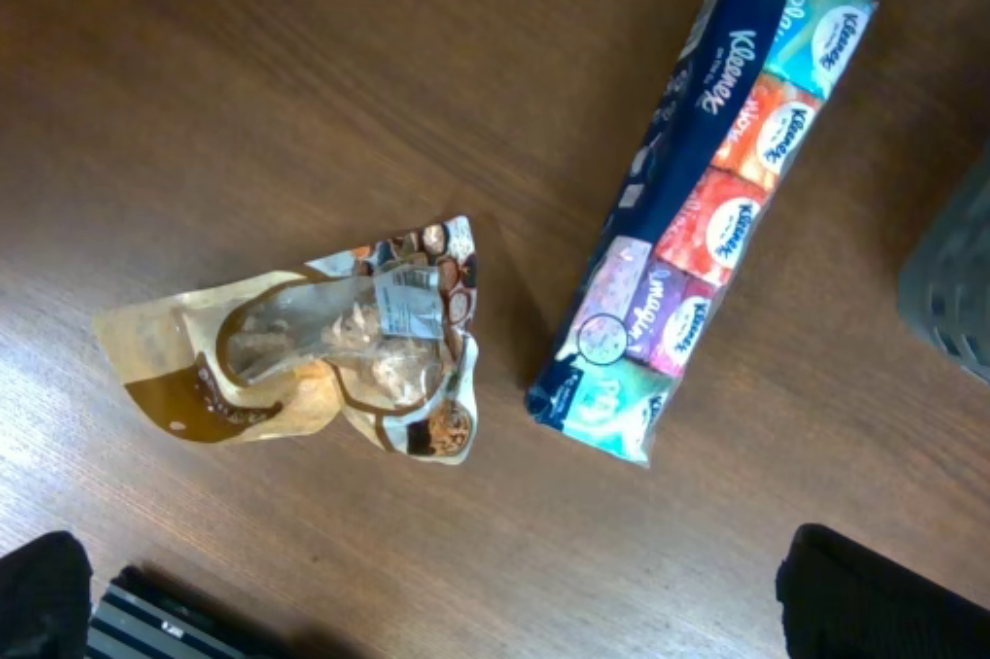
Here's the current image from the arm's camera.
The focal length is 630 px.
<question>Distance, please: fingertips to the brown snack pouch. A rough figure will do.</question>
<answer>29 cm</answer>
